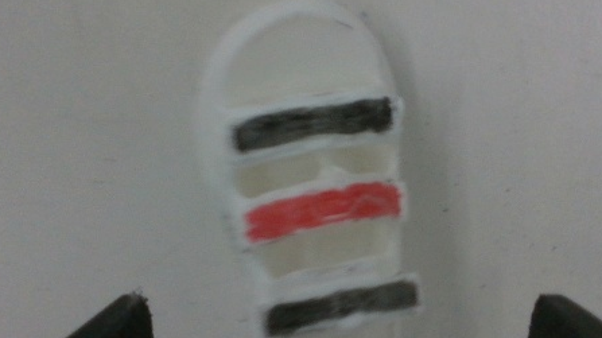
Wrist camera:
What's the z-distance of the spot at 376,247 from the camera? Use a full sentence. The spot at 376,247 lies at roughly 15.3 centimetres from the camera.
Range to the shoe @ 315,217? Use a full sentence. The z-distance from the camera to the shoe @ 315,217 is 14.2 centimetres.
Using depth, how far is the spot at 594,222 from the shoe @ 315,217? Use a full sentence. Between the spot at 594,222 and the shoe @ 315,217, the distance is 12.1 centimetres.
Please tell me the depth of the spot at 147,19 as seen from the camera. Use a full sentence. The estimated depth of the spot at 147,19 from the camera is 16.3 centimetres.
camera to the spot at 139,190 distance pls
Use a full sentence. The camera's distance to the spot at 139,190 comes out to 17.7 centimetres.
